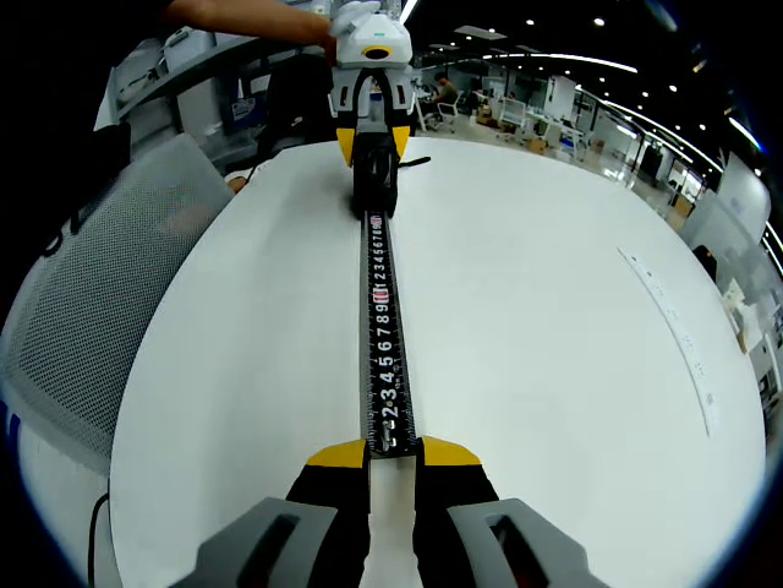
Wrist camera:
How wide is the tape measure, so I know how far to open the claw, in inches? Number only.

0.9

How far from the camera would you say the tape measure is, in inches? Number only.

5.0

